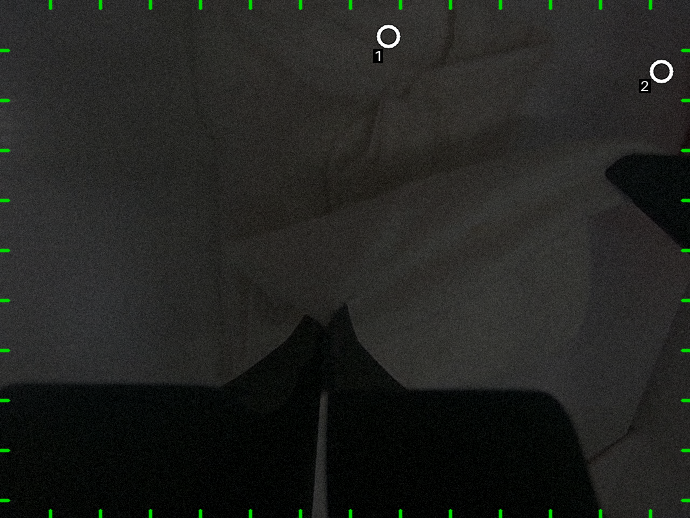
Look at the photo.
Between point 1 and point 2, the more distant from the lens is point 2.
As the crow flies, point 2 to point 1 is 12.1 in.
